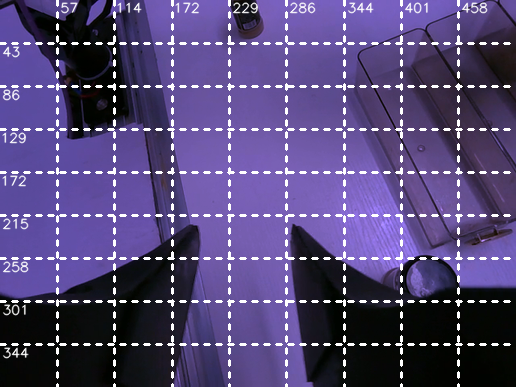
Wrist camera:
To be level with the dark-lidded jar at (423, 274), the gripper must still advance 2.4 cm.
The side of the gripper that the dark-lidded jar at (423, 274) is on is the right.
